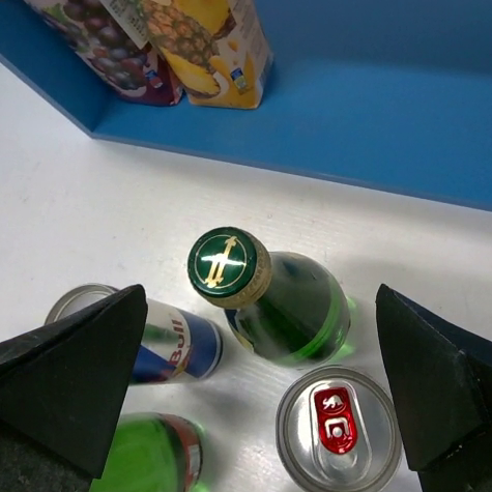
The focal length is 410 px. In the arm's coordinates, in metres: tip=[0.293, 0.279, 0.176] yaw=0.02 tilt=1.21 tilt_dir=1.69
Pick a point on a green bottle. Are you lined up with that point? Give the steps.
Green bottle: at (285, 311)
Where the gripper would land if it went straight down: (259, 297)
Error right in the picture ≈ 0.002 m
Error up in the picture ≈ 0.000 m
Picture right, in the arm's axes = (cos(yaw), sin(yaw)) = (cos(0.02), sin(0.02)) = (1.000, 0.020)
Picture up, in the arm's axes = (-sin(yaw), cos(yaw)) = (-0.020, 1.000)
Move = error right × picture right + error up × picture up = 0.002 × (1.000, 0.020) + 0.000 × (-0.020, 1.000) = (0.002, 0.000) m
Target = tip + move = (0.293, 0.279) + (0.002, 0.000) = (0.295, 0.279) m
Length of the move = √(0.002² + 0.000²) = 0.002 m
Lined up (within 0.02 m)? 0.002 < 0.02, so yes
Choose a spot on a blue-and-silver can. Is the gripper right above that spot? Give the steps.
Blue-and-silver can: at (178, 342)
Where the gripper would land if it went straight down: (259, 297)
Error right in the picture ≈ -0.078 m
Error up in the picture ≈ -0.007 m
Picture right, in the arm's axes = (cos(yaw), sin(yaw)) = (cos(0.02), sin(0.02)) = (1.000, 0.020)
Picture up, in the arm's axes = (-sin(yaw), cos(yaw)) = (-0.020, 1.000)
Move = error right × picture right + error up × picture up = -0.078 × (1.000, 0.020) + (-0.007) × (-0.020, 1.000) = (-0.078, -0.009) m
Target = tip + move = (0.293, 0.279) + (-0.078, -0.009) = (0.215, 0.270) m
Length of the move = √((-0.078)² + (-0.009)²) = 0.079 m
Lined up (within 0.02 m)? 0.079 ≥ 0.02, so no
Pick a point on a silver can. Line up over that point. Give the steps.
Silver can: at (338, 430)
Where the gripper would land if it went straight down: (259, 297)
Error right in the picture ≈ 0.023 m
Error up in the picture ≈ -0.047 m
Picture right, in the arm's axes = (cos(yaw), sin(yaw)) = (cos(0.02), sin(0.02)) = (1.000, 0.020)
Picture up, in the arm's axes = (-sin(yaw), cos(yaw)) = (-0.020, 1.000)
Move = error right × picture right + error up × picture up = 0.023 × (1.000, 0.020) + (-0.047) × (-0.020, 1.000) = (0.024, -0.047) m
Target = tip + move = (0.293, 0.279) + (0.024, -0.047) = (0.317, 0.232) m
Length of the move = √(0.024² + (-0.047)²) = 0.053 m
Lined up already (within 0.02 m)? 0.053 ≥ 0.02, so no
